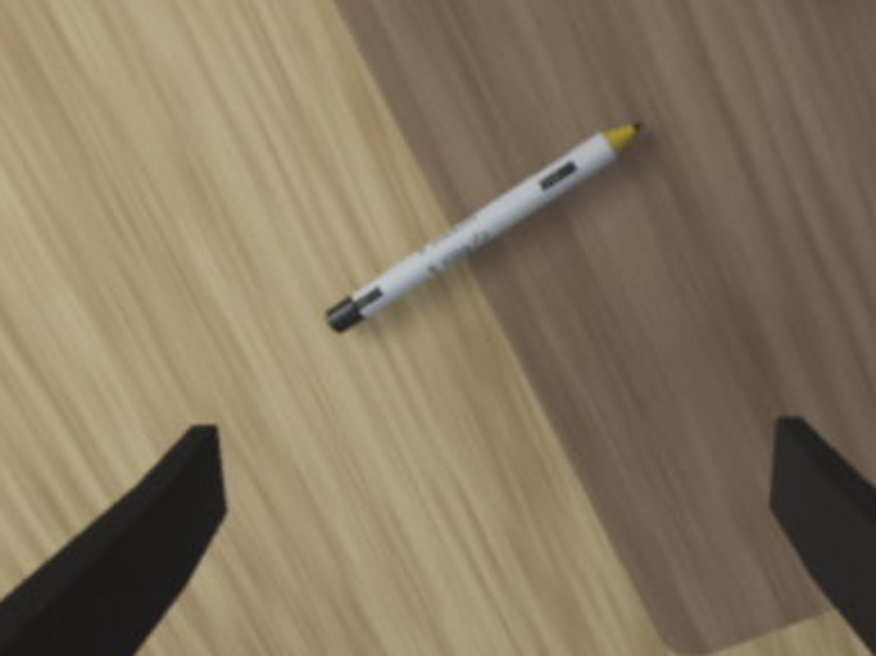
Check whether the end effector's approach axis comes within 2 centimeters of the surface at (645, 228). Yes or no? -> No.
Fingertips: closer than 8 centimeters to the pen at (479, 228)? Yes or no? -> No.
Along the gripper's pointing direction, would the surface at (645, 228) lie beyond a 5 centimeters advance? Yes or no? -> Yes.
